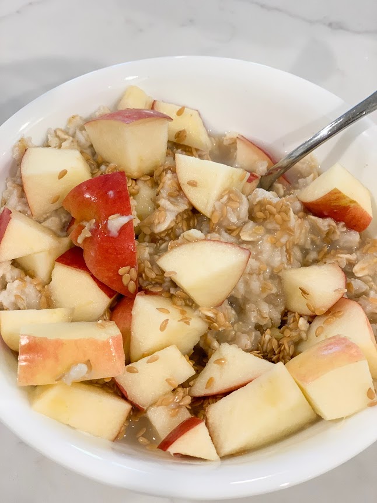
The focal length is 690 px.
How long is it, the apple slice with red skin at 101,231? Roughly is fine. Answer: About 4 cm
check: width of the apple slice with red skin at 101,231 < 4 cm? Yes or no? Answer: Yes
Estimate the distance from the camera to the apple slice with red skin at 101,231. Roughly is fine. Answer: About 24 cm
